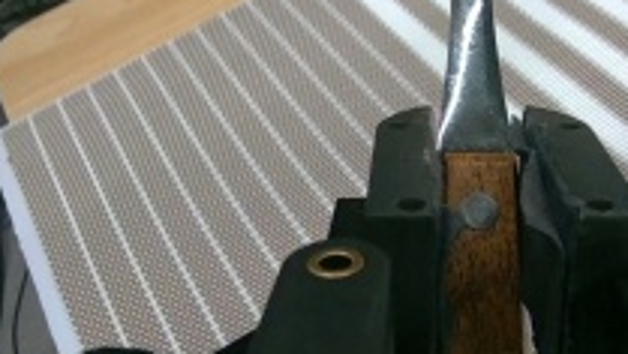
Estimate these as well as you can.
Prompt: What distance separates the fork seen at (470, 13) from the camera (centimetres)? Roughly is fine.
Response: 12 centimetres.

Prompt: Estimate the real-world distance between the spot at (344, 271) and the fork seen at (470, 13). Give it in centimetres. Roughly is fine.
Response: 6 centimetres.

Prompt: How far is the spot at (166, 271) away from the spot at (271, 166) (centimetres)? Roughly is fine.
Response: 5 centimetres.

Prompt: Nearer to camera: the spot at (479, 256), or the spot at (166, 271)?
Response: The spot at (479, 256).

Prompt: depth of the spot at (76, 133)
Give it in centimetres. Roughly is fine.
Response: 28 centimetres.

